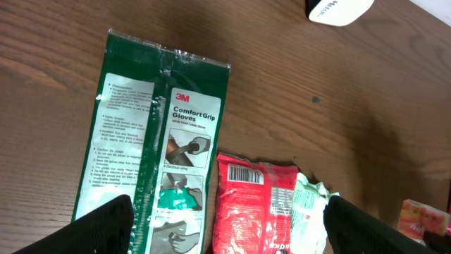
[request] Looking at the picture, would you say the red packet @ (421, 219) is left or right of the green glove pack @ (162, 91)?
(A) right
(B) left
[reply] A
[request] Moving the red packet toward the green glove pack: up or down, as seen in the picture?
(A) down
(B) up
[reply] B
